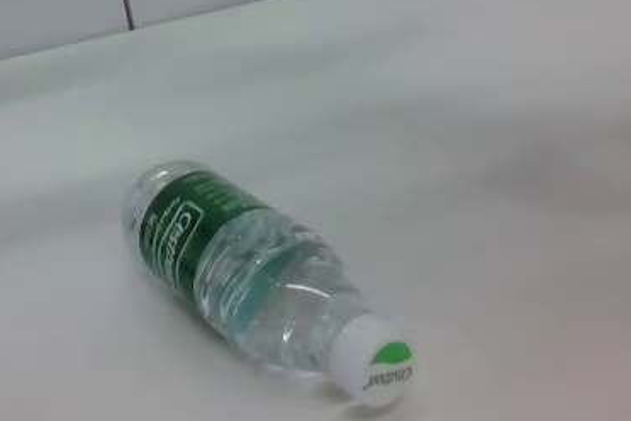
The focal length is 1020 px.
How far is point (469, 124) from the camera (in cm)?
64.8
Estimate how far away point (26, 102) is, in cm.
80.6
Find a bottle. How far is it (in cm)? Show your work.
Position in the image: (256, 274)
Endpoints: (226, 339), (315, 235)
Size in the image = √((315 − 226)² + (339 − 235)²) = 137 px
Real size ≈ 6.0 cm
Distance = focal length × real size ÷ size in the image = 1020 × 6.0 ÷ 137 = 44.7 cm
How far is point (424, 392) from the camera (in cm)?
42.9
